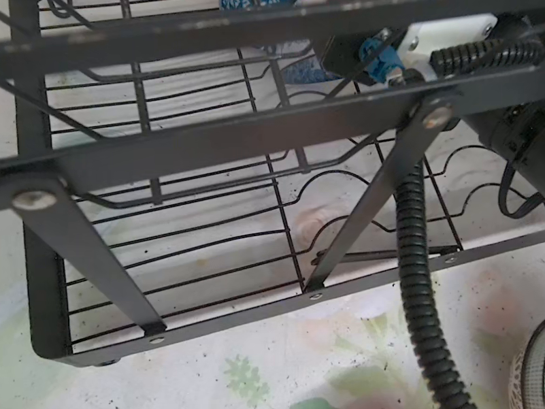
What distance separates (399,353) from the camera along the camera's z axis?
1.091ft

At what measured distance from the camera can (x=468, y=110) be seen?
0.404ft

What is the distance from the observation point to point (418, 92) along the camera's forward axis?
110mm

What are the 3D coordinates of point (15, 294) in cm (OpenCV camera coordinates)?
(-16.9, 5.6, 32.5)

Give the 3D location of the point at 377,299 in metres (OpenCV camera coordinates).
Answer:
(0.081, 0.067, 0.345)

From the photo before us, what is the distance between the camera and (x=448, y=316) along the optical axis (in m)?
0.34

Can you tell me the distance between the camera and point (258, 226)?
35.3 centimetres

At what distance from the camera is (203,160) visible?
0.366 ft

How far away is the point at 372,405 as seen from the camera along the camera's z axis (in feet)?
1.05

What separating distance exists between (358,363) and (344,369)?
0.01 meters

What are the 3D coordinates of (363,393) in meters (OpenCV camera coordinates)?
(0.065, 0.124, 0.321)

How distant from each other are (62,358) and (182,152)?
196 mm

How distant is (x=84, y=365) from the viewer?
0.29m

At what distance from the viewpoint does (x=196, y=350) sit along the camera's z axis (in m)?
0.32

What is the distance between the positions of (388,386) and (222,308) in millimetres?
129
